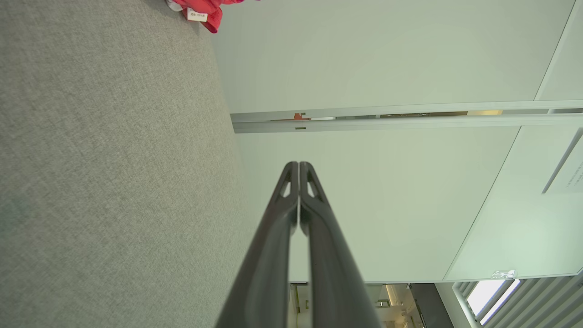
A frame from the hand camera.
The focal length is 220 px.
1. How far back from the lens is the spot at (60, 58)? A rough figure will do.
13 cm
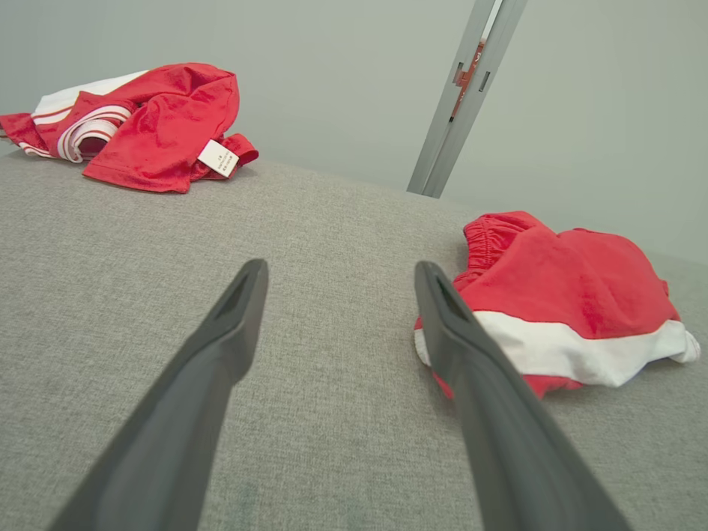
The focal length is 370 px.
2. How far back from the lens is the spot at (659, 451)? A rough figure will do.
23 cm
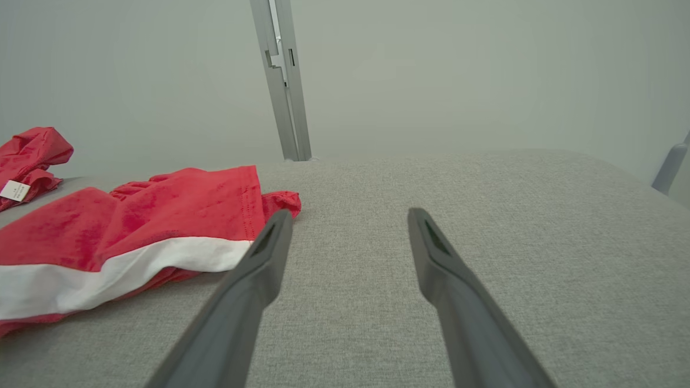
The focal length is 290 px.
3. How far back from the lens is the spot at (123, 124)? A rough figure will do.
74 cm
